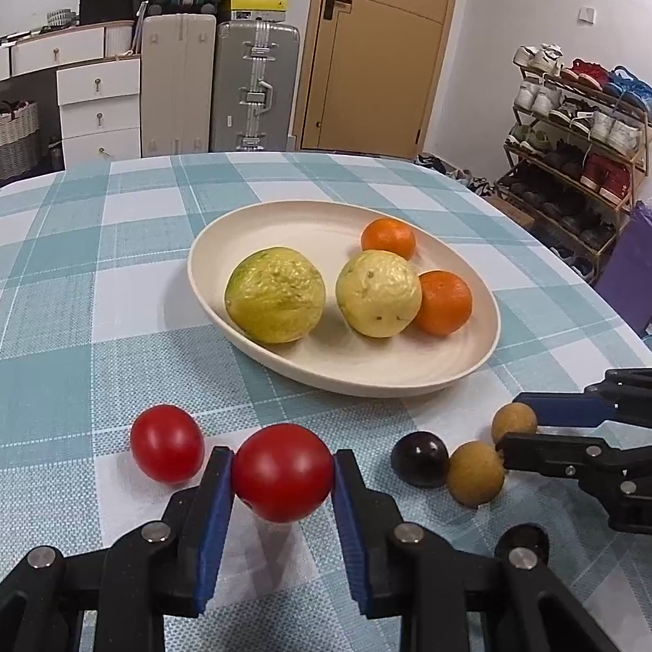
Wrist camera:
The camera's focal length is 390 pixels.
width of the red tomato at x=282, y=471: 2.9 centimetres
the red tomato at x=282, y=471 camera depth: 10.1 centimetres
